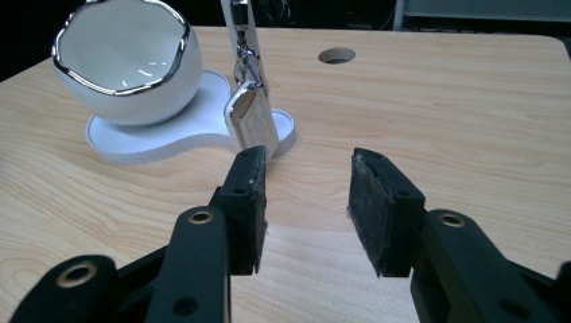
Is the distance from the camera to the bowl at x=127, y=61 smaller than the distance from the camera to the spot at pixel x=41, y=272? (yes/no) No.
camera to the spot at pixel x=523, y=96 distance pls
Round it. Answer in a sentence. The spot at pixel x=523, y=96 has a depth from the camera of 28 centimeters.
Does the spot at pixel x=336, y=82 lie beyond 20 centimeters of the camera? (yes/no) Yes.
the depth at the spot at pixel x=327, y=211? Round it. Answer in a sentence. The scene depth at the spot at pixel x=327, y=211 is 22 centimeters.
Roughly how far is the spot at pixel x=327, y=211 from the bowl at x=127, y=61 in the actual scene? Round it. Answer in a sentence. The 3D distance between the spot at pixel x=327, y=211 and the bowl at x=127, y=61 comes to 28 centimeters.
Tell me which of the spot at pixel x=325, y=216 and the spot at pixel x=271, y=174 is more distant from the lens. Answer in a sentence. Comparing the spot at pixel x=271, y=174 and the spot at pixel x=325, y=216, the more distant object is the spot at pixel x=271, y=174.
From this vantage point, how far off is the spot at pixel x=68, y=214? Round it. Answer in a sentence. Measured from the camera, the spot at pixel x=68, y=214 is 25 centimeters away.
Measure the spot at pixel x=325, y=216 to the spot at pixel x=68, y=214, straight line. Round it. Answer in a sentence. The estimated distance from the spot at pixel x=68, y=214 to the spot at pixel x=325, y=216 is 22 centimeters.
